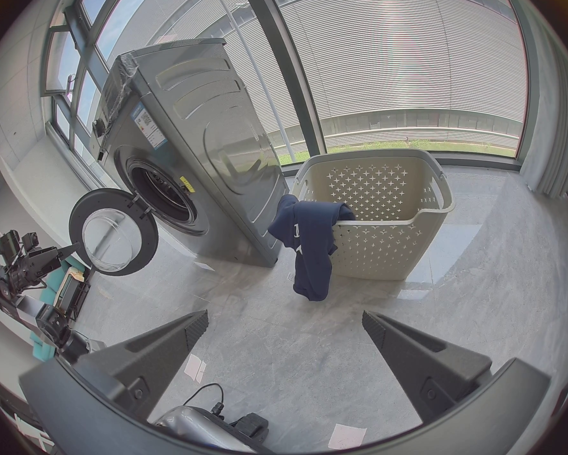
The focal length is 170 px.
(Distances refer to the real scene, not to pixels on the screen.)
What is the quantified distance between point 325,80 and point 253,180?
0.651 m

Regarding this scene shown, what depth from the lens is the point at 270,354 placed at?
481 millimetres

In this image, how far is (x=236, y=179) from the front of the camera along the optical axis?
0.477 metres

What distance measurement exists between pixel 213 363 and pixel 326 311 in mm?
489

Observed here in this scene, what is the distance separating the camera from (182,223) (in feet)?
2.069

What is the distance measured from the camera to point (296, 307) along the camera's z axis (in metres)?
0.564

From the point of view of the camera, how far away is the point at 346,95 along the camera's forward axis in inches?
26.79

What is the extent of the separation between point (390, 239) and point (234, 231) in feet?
1.460

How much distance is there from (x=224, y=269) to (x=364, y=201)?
0.712 metres

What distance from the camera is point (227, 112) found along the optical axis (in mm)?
422

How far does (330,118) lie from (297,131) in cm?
20.5

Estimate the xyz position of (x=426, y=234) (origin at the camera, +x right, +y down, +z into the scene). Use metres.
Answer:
(0.304, 0.014, 0.288)

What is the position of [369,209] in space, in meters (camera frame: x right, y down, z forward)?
(0.322, -0.068, 0.586)

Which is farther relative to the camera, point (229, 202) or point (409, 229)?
point (229, 202)

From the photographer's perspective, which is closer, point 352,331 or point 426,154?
point 426,154

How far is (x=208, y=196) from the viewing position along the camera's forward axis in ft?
1.344

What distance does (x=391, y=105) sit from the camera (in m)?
0.661

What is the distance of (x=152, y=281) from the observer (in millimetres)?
969

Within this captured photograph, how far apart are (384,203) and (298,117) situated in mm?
590

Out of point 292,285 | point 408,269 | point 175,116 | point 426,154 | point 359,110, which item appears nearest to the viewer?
point 175,116

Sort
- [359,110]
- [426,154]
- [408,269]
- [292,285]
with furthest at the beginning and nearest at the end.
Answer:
[359,110] > [292,285] > [408,269] > [426,154]

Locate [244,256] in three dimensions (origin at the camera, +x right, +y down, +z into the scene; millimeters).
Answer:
(-169, 123, 688)

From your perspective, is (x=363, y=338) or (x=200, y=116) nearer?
(x=200, y=116)
